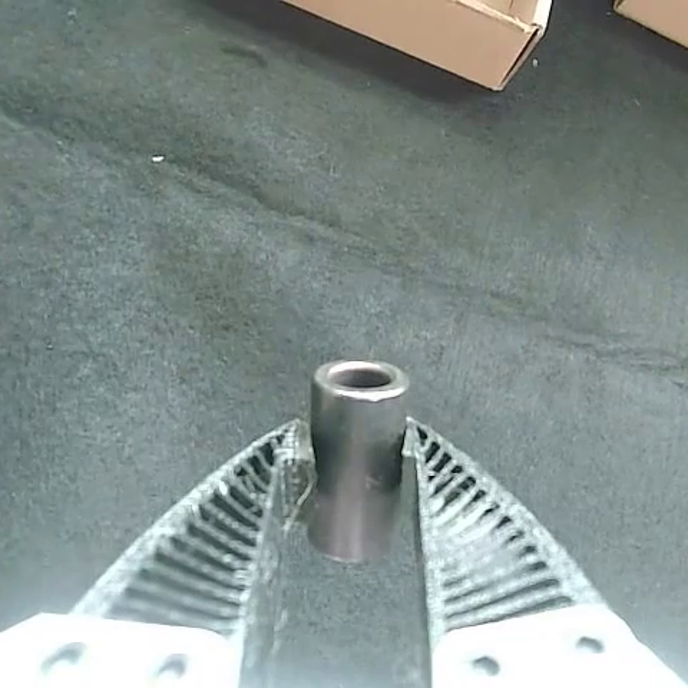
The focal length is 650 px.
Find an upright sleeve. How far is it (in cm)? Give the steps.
Location: (359, 479)
Edges: (348, 561), (361, 362)
Size in pixels = √((361 - 348)² + (561 - 362)²) = 199 px
True size ≈ 3.9 cm
Depth = focal length × true size / size in pixels = 650 × 3.9 / 199 = 12.7 cm
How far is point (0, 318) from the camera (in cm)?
22.0
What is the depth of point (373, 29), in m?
0.282
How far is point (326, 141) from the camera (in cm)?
27.5
